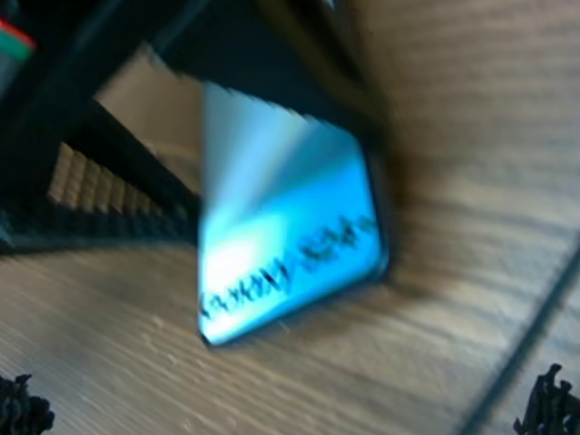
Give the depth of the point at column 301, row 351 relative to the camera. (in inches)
7.8 inches
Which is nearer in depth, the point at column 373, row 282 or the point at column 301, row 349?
The point at column 373, row 282
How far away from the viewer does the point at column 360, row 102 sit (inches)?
5.0 inches
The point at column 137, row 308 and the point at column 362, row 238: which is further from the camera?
The point at column 137, row 308
